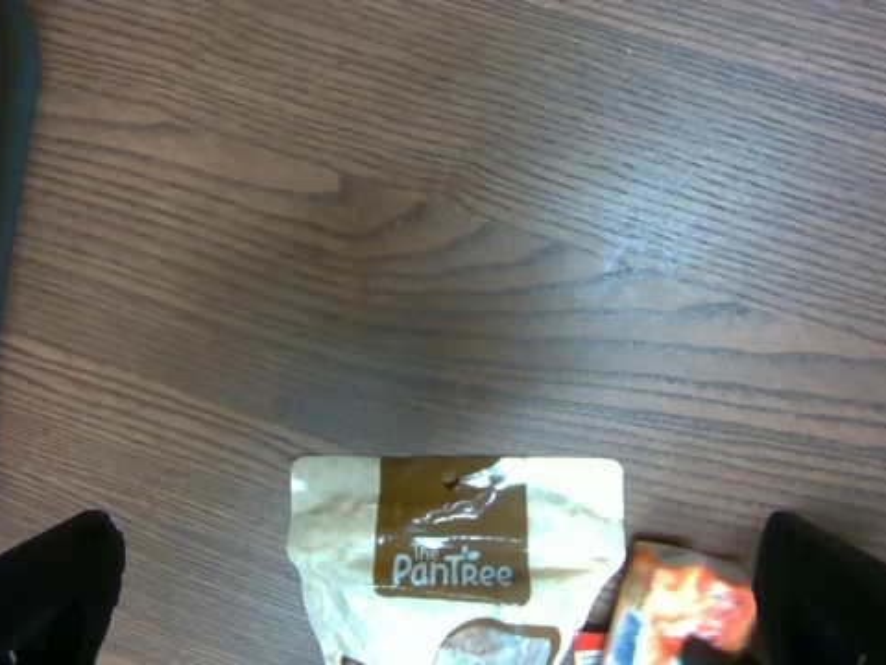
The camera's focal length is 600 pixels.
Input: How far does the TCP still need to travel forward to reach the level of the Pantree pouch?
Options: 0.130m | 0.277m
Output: 0.130m
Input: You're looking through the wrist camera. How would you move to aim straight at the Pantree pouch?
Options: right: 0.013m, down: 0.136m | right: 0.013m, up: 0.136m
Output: right: 0.013m, down: 0.136m
